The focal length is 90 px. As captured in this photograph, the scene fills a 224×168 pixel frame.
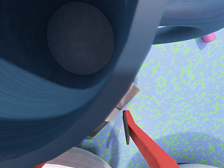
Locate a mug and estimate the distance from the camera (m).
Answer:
[73, 52], 0.090 m

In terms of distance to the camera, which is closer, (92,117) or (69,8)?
(92,117)

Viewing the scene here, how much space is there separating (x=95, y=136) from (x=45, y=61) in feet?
0.339

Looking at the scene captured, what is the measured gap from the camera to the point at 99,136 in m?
0.124

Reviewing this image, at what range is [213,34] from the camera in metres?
0.084

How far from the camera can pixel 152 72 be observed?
10.1 centimetres

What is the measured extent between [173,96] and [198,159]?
0.116 metres

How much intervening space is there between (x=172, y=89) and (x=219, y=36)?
6.6cm

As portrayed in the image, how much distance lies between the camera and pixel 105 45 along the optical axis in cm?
8.9

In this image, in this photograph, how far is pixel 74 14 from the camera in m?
0.081

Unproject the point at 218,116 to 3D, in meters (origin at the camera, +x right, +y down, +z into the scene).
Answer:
(0.132, 0.040, 0.118)

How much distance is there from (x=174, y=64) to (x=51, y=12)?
123 mm

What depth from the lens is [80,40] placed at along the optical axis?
0.087 m

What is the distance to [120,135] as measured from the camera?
124 millimetres

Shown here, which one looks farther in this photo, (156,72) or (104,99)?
(156,72)

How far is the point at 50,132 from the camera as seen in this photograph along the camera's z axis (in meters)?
0.019

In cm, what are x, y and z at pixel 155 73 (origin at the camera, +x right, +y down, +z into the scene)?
(4.6, -1.2, 10.1)

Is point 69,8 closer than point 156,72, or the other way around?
point 69,8
